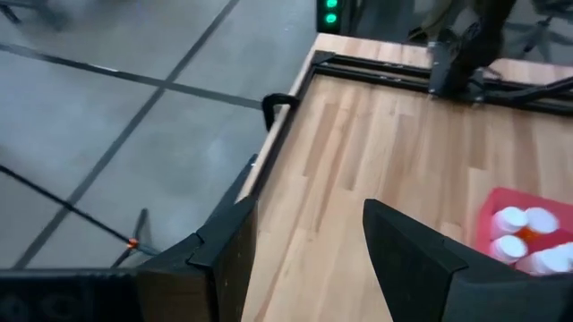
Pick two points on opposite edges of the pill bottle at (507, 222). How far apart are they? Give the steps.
Physical span ≈ 4.4 cm
Opposite edges: (503, 208), (511, 234)
Apparent span = sqrt((511 - 503)^2 + (234 - 208)^2) = 27 px
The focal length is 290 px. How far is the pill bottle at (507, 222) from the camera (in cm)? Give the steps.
Depth = focal length * physical span / apparent span = 290 * 4.4 / 27 = 47.3 cm
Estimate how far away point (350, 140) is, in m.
0.684
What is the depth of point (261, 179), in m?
0.634
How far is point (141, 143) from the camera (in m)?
1.842
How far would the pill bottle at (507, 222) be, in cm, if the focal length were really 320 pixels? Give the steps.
Depth = focal length * physical span / apparent span = 320 * 4.4 / 27 = 52.1 cm
